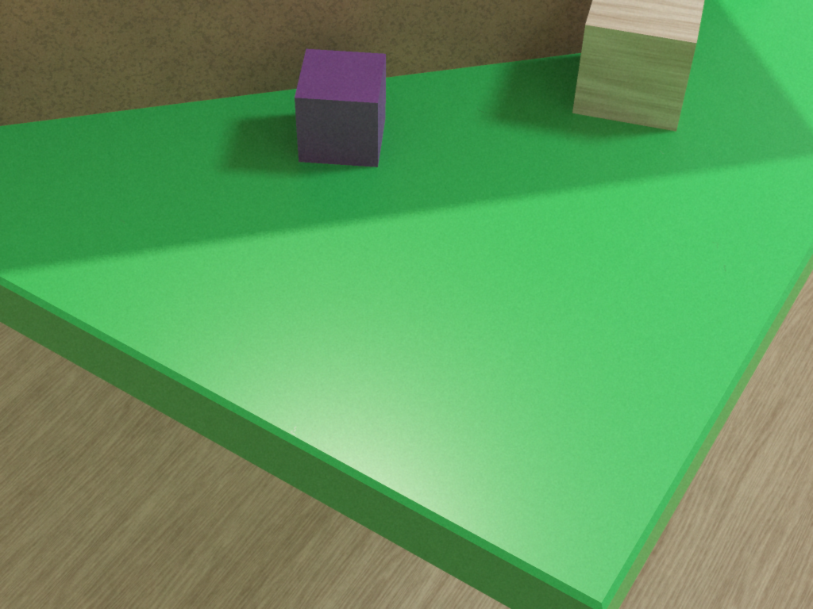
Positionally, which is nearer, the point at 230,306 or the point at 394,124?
the point at 230,306

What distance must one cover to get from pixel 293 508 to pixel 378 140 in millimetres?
748

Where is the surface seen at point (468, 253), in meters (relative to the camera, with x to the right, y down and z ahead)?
(0.024, -0.020, 0.465)

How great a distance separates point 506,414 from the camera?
41.1cm

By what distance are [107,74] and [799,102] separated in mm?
302

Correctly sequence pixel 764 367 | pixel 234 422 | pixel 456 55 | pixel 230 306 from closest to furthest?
pixel 234 422 < pixel 230 306 < pixel 456 55 < pixel 764 367

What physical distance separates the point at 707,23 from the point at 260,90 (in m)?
0.216

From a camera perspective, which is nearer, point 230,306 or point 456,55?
point 230,306

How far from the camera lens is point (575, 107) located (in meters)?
0.523

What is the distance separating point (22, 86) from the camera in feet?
1.646

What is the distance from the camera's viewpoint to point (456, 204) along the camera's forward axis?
484 mm

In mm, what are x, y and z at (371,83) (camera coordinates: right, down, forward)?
(-14, -89, 483)

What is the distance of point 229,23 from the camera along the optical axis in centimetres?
50.2

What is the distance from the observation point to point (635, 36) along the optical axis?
490mm

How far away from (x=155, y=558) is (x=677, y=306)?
809 millimetres

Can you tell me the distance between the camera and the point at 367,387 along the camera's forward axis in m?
0.419

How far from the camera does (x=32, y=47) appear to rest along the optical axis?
48.9 cm
